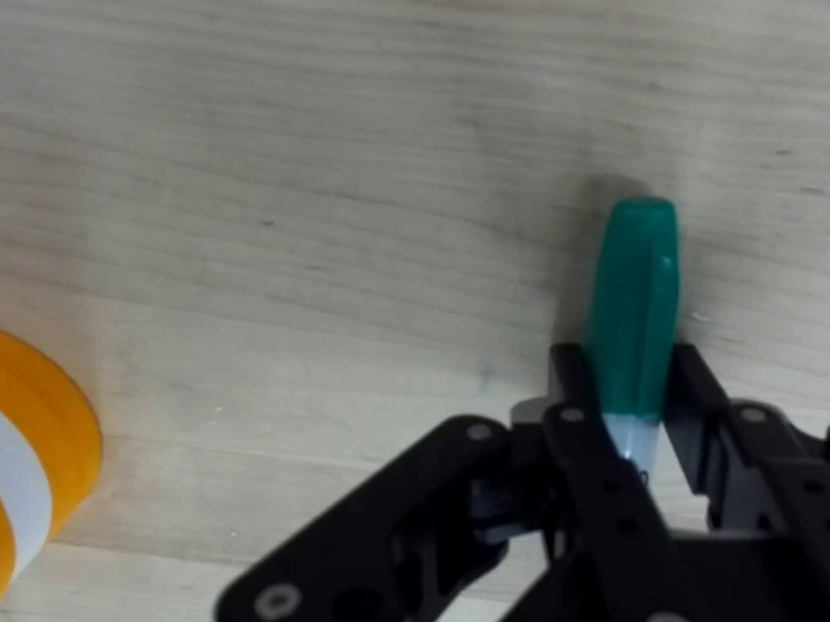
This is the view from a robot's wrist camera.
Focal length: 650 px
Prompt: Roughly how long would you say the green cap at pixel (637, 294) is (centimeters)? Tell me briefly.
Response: The maximum extent of the green cap at pixel (637, 294) is roughly 5.1 centimeters.

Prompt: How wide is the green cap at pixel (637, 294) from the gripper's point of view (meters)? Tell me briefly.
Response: The green cap at pixel (637, 294) measures 0.020 meters across.

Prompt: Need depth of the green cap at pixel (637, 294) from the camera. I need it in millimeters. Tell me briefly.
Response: The distance from the camera to the green cap at pixel (637, 294) is 148 millimeters.

